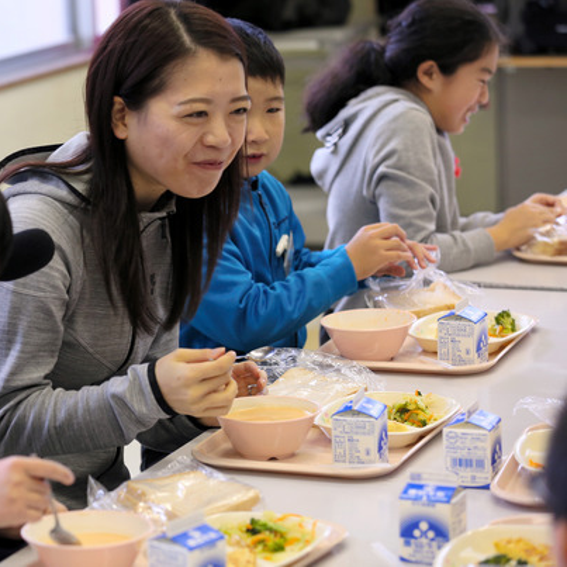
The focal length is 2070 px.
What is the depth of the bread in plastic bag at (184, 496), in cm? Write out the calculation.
Opposite edges: (88, 485), (259, 501)
Actual span: about 20.9 cm
Apparent span = sqrt((259 - 88)^2 + (501 - 485)^2) = 172 px
Depth = focal length * actual span / apparent span = 2070 * 20.9 / 172 = 251.5 cm
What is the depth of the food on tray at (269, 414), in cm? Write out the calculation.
Opposite edges: (227, 416), (310, 412)
Actual span: about 11.0 cm
Apparent span = sqrt((310 - 227)^2 + (416 - 412)^2) = 83 px
Depth = focal length * actual span / apparent span = 2070 * 11.0 / 83 = 274.3 cm
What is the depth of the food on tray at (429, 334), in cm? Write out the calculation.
Opposite edges: (410, 329), (531, 329)
Actual span: about 18.4 cm
Apparent span = 531 - 410 = 121 px
Depth = focal length * actual span / apparent span = 2070 * 18.4 / 121 = 314.8 cm
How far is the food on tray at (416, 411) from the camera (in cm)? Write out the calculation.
Opposite edges: (388, 418), (438, 418)
Actual span: about 6.7 cm
Apparent span = 438 - 388 = 50 px
Depth = focal length * actual span / apparent span = 2070 * 6.7 / 50 = 277.4 cm
